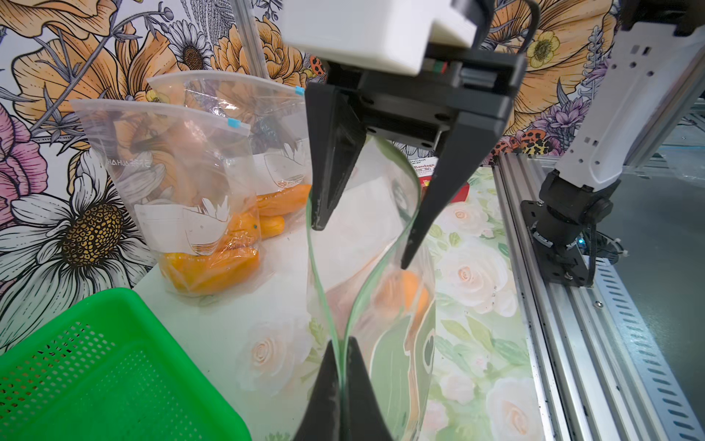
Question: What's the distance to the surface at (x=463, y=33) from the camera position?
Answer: Depth: 102mm.

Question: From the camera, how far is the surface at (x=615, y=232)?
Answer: Its depth is about 488mm.

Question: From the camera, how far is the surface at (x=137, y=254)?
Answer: 511mm or so.

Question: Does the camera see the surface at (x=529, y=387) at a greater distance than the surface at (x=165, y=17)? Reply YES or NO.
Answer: NO.

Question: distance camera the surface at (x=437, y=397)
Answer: 326mm or so.

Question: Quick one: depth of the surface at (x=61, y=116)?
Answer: That's 373mm.

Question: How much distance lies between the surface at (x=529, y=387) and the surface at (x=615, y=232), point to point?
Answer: approx 378mm

